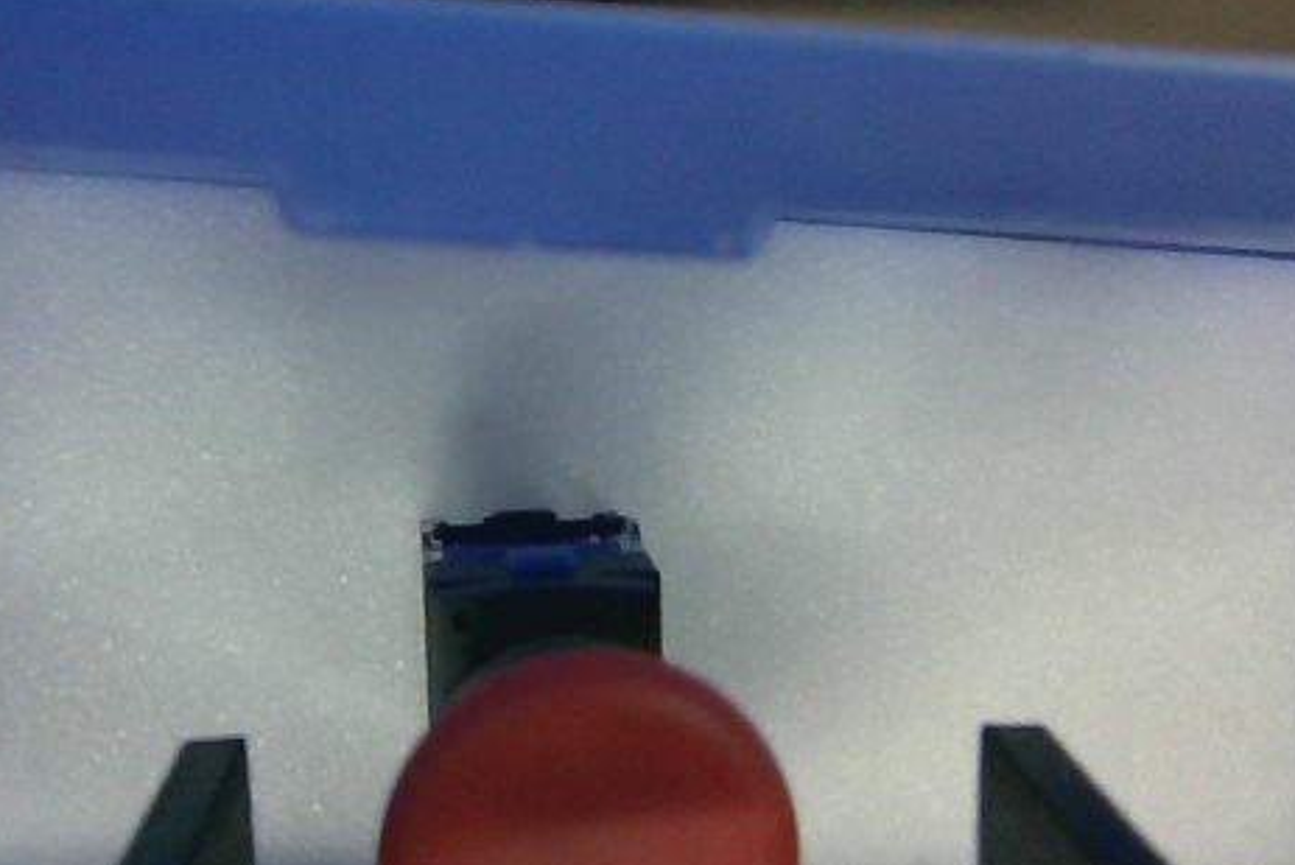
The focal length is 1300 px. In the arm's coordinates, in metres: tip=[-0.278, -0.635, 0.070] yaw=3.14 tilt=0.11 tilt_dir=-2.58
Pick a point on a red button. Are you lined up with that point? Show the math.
Red button: pixel (591, 818)
Going straight down, the gripper lands at: (607, 770)
Gap right in the picture ≈ -0.006 m
Gap up in the picture ≈ 0.007 m, after correcting for the viewing angle (in raw pixels, the point is below the landing spot)
Picture right, in the arm's axes = (cos(yaw), sin(yaw)) = (cos(3.14), sin(3.14)) = (-1.000, 0.002)
Picture up, in the arm's axes = (-sin(yaw), cos(yaw)) = (-0.002, -1.000)
Move = gap right × picture right + gap up × picture up = -0.006 × (-1.000, 0.002) + 0.007 × (-0.002, -1.000) = (0.006, -0.007) m
Target = tip + move = (-0.278, -0.635) + (0.006, -0.007) = (-0.272, -0.642) m
Length of the move = √(0.006² + (-0.007)²) = 0.009 m
Lined up (within 0.02 m)? 0.009 < 0.02, so yes
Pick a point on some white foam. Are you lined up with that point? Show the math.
White foam: pixel (74, 463)
Going straight down, the gripper lands at: (607, 770)
Gap right in the picture ≈ -0.071 m
Gap up in the picture ≈ 0.035 m
Picture right, in the arm's axes = (cos(yaw), sin(yaw)) = (cos(3.14), sin(3.14)) = (-1.000, 0.002)
Picture up, in the arm's axes = (-sin(yaw), cos(yaw)) = (-0.002, -1.000)
Move = gap right × picture right + gap up × picture up = -0.071 × (-1.000, 0.002) + 0.035 × (-0.002, -1.000) = (0.071, -0.035) m
Target = tip + move = (-0.278, -0.635) + (0.071, -0.035) = (-0.207, -0.670) m
Length of the move = √(0.071² + (-0.035)²) = 0.079 m
Lined up (within 0.02 m)? 0.079 ≥ 0.02, so no
